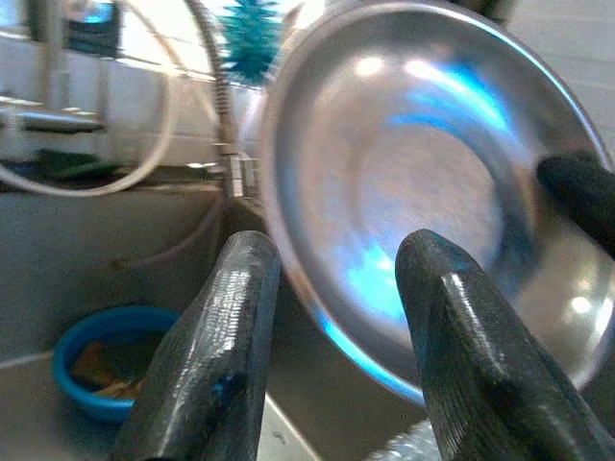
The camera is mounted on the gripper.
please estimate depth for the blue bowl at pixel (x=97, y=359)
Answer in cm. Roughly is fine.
45

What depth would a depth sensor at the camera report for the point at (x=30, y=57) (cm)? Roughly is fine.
38

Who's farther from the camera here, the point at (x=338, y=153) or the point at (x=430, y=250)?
point at (x=338, y=153)

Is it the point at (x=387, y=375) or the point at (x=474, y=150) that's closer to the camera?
point at (x=387, y=375)

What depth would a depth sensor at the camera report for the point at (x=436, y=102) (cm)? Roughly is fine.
20

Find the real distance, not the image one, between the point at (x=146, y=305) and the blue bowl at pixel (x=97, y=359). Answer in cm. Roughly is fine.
9

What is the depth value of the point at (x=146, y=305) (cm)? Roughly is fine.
52

